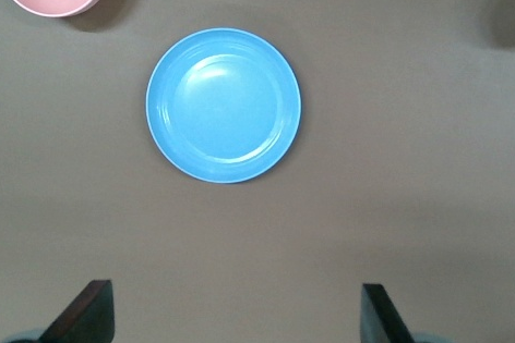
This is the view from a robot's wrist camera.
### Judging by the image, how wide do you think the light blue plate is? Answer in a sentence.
The real width of the light blue plate is roughly 0.20 meters.

